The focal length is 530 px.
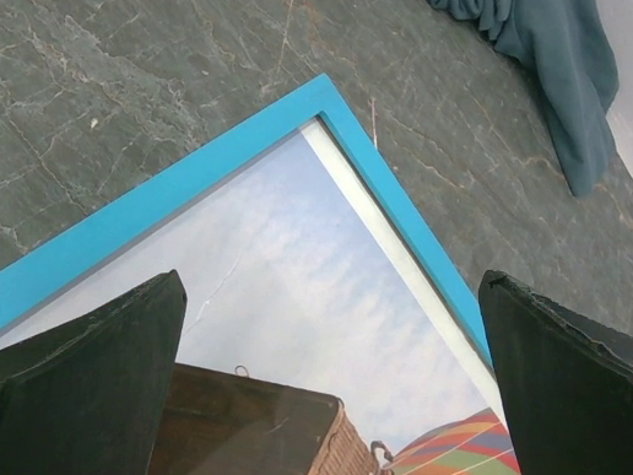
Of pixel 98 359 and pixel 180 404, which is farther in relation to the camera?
pixel 180 404

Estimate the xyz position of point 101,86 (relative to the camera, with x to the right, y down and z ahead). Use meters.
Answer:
(-0.114, -0.080, 0.282)

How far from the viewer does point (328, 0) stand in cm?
38.4

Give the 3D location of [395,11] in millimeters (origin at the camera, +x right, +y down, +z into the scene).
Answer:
(64, -183, 422)

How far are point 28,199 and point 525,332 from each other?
0.759ft

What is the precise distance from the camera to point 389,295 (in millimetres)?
344

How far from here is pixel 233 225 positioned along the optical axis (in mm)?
296

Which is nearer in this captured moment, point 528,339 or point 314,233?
point 528,339

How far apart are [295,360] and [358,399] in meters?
0.049

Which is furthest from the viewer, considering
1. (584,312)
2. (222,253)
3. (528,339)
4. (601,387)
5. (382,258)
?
(584,312)

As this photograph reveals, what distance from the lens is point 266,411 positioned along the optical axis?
0.933ft

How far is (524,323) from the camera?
0.114m

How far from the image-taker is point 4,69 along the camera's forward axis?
0.848ft

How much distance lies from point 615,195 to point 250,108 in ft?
1.385

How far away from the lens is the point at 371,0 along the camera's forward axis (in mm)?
409

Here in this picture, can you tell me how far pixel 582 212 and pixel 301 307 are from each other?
0.338 meters

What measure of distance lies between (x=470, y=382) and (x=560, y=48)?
11.86 inches

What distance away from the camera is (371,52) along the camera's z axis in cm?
39.6

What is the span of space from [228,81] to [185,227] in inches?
3.97

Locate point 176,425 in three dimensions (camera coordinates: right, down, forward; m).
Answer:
(-0.067, 0.090, 0.259)

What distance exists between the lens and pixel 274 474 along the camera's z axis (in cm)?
27.8

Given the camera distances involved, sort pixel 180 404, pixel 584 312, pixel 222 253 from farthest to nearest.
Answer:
pixel 584 312 > pixel 222 253 > pixel 180 404

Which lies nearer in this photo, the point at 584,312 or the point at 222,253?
the point at 222,253
